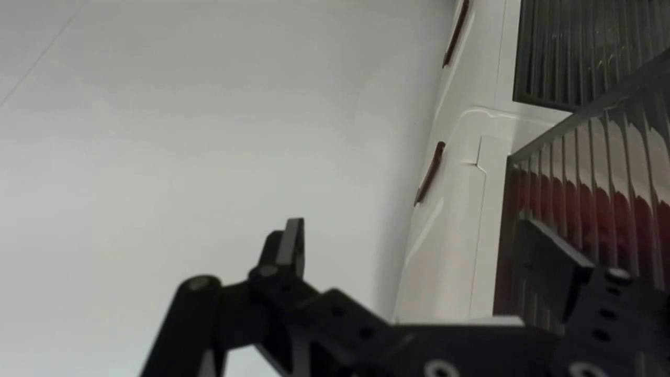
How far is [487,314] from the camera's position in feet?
0.93

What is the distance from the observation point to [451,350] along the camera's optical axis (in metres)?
0.09

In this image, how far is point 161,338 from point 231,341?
2.7 centimetres

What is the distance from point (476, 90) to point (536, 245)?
0.27 metres

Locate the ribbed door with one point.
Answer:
[602,184]

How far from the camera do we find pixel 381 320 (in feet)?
0.30

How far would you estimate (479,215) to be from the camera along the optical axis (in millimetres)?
317

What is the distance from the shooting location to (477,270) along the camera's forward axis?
296mm

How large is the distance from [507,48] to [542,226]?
0.32 m

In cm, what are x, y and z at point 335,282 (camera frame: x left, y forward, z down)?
(0.0, 57.4, 13.9)

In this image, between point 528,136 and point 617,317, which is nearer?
point 617,317

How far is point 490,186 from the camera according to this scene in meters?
0.33

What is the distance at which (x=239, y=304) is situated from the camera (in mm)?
111

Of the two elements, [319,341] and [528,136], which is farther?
[528,136]

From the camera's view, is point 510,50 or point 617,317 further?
point 510,50

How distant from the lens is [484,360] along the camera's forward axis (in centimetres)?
8.6

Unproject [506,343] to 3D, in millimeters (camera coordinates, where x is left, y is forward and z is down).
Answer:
(-40, 91, 36)

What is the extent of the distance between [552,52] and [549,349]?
1.347ft
